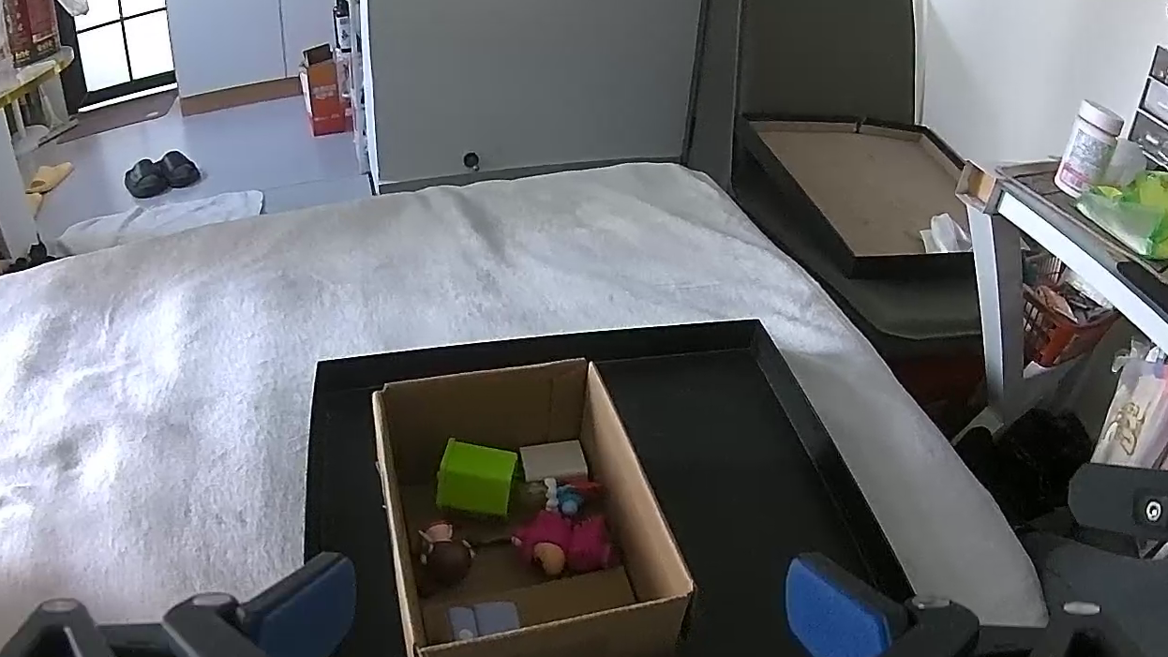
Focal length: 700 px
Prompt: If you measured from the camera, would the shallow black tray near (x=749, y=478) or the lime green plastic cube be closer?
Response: lime green plastic cube

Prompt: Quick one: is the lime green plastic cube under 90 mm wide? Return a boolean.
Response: True

